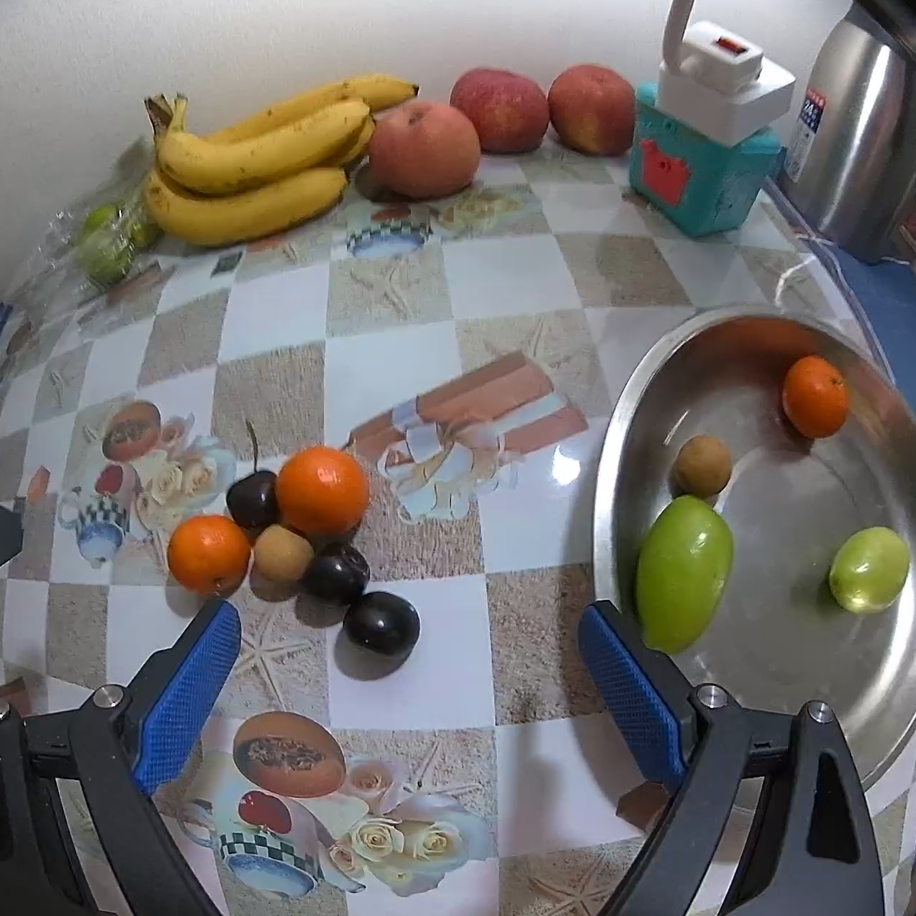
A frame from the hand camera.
Taking depth into account, the large green fruit seen at (683, 571) and the tabletop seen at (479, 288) are 17 centimetres apart.
The width of the larger orange seen at (323, 489) is 4 centimetres.
In this photo, of the tan round fruit seen at (282, 554) and the tabletop, the more distant one is the tabletop.
A straight line from the teal box seen at (703, 173) to the steel bowl seen at (625, 435) would be 18 centimetres long.
